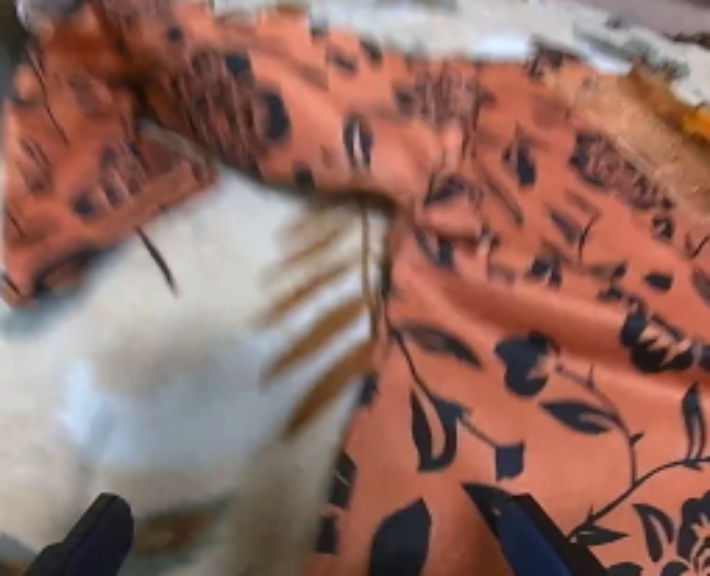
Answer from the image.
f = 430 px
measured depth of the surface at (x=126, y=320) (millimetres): 160
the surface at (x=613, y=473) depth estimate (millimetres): 116
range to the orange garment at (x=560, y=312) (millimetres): 156
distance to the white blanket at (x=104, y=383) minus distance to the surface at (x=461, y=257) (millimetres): -30
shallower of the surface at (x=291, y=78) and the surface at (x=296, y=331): surface at (x=296, y=331)
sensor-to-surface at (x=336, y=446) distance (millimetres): 128
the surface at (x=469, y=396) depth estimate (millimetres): 136
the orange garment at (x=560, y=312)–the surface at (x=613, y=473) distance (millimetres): 64
